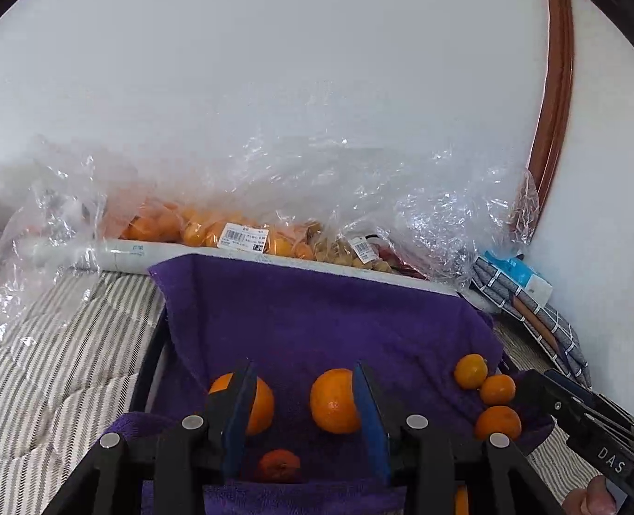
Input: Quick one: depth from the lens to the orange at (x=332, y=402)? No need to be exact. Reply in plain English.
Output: Somewhere near 6 inches.
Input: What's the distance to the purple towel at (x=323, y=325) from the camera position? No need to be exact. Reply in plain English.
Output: The purple towel at (x=323, y=325) sits about 10 inches away.
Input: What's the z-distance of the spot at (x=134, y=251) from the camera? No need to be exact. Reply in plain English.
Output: That's 10 inches.
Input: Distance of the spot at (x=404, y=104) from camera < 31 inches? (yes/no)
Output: Yes
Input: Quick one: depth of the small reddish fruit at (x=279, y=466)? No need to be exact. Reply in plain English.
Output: The depth is 5 inches.
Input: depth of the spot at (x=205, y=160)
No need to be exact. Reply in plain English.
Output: 15 inches or so.
